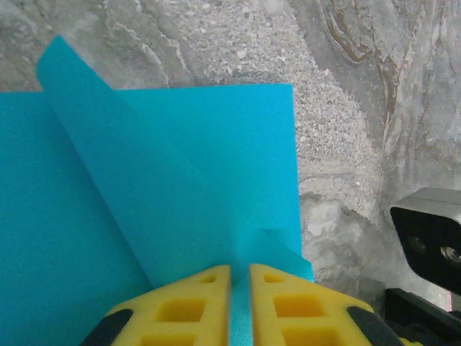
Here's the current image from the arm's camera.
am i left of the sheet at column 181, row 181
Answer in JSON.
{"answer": false}
